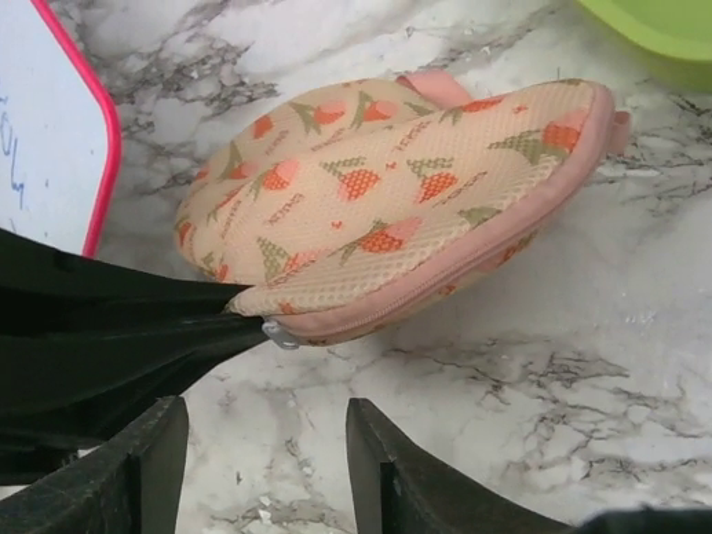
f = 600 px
For the next grasp on the pink edging at pixel x=94, y=223, shift left or shift right? -> From what I can see, left.
What's the camera's distance to the pink edging at pixel x=94, y=223? -> 325 millimeters or so.
